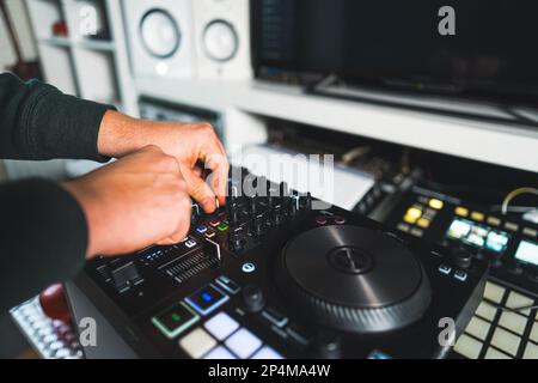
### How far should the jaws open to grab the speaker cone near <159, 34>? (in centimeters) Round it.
12

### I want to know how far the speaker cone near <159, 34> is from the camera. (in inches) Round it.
45

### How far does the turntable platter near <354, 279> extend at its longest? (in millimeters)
156

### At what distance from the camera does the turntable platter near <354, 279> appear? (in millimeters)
489

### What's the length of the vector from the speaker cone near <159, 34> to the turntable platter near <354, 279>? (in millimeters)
867

